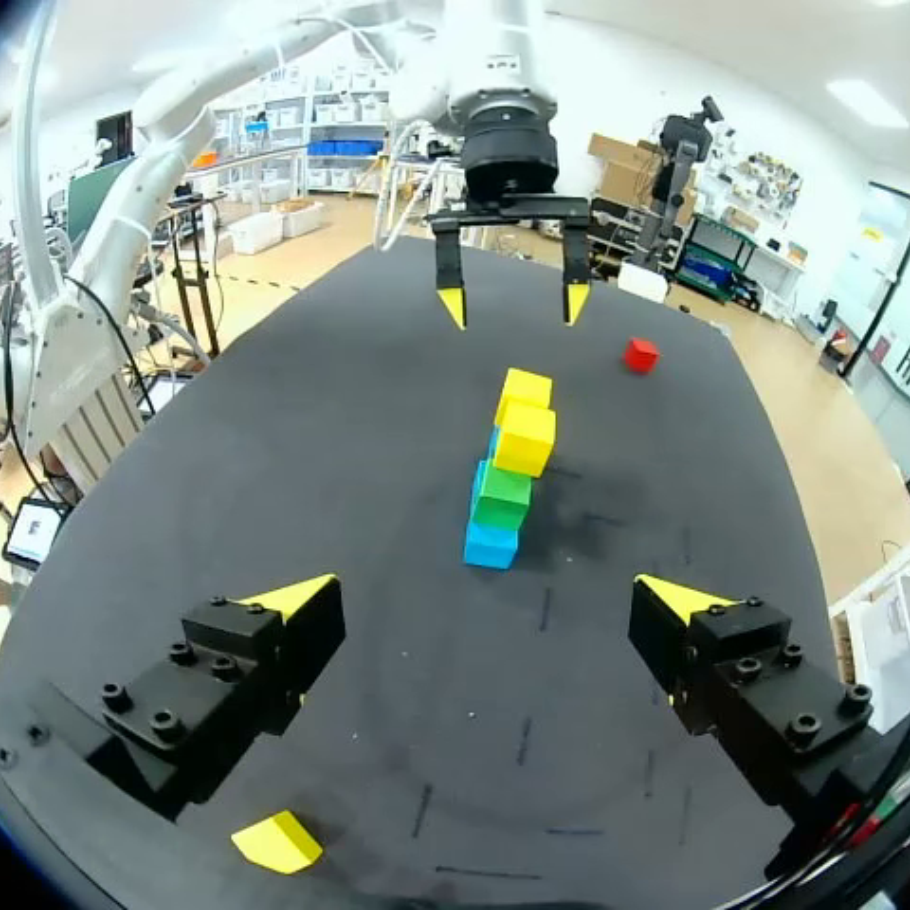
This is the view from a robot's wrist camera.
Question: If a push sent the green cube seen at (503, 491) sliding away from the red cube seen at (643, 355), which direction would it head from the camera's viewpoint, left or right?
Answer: left

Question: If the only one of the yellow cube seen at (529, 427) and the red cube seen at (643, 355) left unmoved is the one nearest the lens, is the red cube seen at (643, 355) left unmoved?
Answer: no

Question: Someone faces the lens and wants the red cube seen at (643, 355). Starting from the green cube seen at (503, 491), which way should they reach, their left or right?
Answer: left

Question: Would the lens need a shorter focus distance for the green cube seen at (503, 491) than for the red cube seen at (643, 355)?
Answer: yes

